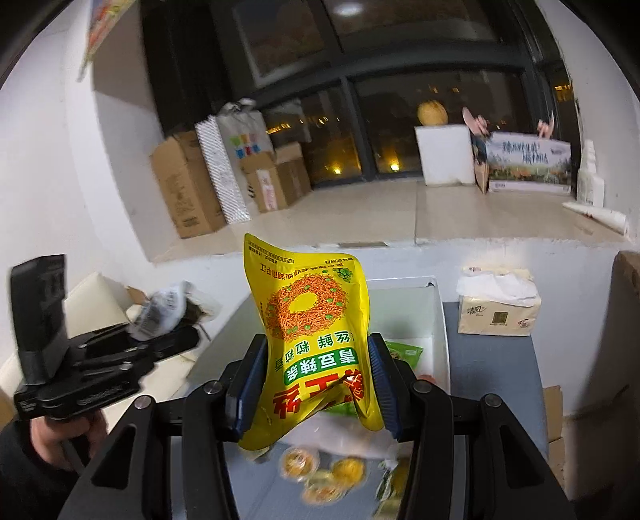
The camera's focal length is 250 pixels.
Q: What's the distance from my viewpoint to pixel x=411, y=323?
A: About 34.8 cm
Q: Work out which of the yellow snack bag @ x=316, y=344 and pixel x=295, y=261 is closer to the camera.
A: The yellow snack bag @ x=316, y=344
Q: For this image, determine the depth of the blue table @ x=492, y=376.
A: About 25.5 cm
